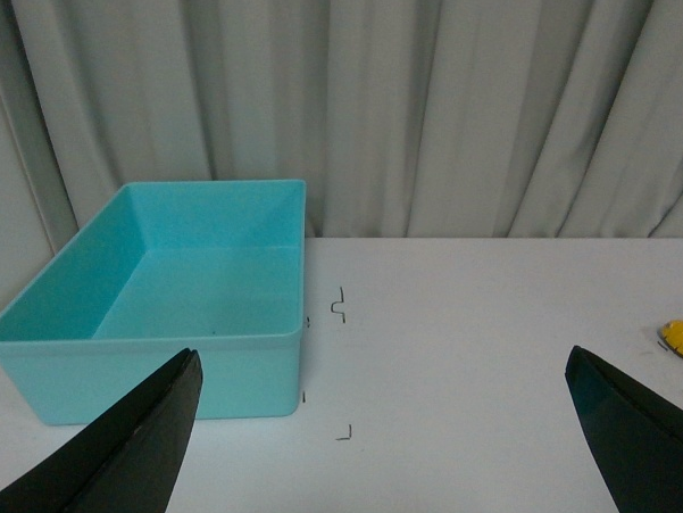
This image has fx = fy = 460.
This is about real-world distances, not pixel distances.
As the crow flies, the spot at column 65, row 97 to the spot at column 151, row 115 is 10 centimeters.
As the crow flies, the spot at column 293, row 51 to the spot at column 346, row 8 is 8 centimeters.
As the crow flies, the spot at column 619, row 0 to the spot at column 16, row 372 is 70 centimeters.
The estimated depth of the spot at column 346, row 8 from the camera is 50 centimeters.
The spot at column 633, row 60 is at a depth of 54 centimeters.
